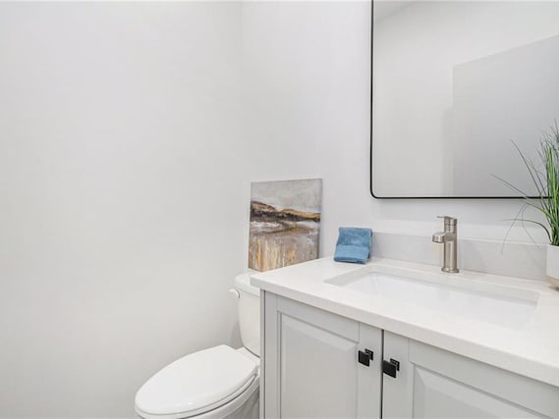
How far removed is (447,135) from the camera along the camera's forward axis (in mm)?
1040

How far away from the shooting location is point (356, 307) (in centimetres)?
68

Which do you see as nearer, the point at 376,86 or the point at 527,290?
the point at 527,290

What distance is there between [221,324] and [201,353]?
13.9 inches

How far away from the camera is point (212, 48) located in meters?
1.68

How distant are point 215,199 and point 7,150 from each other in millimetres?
886

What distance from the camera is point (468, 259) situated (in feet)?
3.24

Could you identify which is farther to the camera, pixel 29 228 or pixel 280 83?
pixel 280 83

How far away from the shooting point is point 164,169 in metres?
1.51

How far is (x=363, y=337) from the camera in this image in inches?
26.8

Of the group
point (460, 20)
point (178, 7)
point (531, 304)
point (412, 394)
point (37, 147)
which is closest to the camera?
point (412, 394)

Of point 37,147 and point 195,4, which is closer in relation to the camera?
point 37,147

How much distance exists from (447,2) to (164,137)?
1.30m

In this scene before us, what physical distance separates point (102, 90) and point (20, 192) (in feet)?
1.74

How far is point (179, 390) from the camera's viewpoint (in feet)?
3.66

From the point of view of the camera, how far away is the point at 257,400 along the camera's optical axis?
4.32 feet

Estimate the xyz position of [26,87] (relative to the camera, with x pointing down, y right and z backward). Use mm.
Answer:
(-467, -971, -1168)

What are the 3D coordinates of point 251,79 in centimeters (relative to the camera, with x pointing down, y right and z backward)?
(-74, -16, -173)

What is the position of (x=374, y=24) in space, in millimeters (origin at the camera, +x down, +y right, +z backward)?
(-745, 382, -1206)

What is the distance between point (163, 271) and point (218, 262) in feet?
1.02

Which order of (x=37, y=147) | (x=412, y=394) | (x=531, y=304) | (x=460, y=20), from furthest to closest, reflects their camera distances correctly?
(x=37, y=147) > (x=460, y=20) > (x=531, y=304) > (x=412, y=394)

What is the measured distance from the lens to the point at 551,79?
0.85 m

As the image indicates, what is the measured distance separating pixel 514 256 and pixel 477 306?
21 cm
